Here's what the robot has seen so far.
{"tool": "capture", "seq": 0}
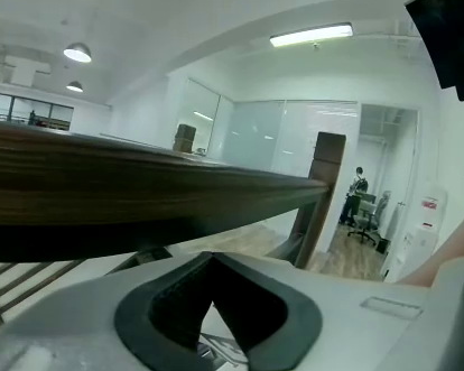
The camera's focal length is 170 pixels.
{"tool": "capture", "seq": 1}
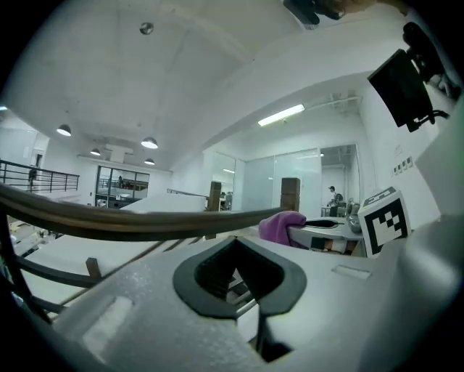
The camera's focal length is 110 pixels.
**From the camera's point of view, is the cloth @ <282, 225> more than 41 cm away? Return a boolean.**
False

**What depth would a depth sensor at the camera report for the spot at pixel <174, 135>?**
418 cm.

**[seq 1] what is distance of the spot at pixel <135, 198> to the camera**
522 cm.

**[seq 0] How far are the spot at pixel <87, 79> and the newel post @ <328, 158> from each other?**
666 cm.

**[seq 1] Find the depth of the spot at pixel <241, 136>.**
390 cm.

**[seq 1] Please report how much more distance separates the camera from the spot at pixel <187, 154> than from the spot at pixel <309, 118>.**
89 cm.

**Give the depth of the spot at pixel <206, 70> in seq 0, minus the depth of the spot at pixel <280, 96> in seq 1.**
177 cm.

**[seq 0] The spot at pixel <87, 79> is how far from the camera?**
363 cm.

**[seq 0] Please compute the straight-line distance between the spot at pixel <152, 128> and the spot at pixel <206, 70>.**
150 cm.

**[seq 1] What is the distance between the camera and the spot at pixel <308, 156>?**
231 cm.

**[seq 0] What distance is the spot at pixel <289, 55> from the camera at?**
263 cm.

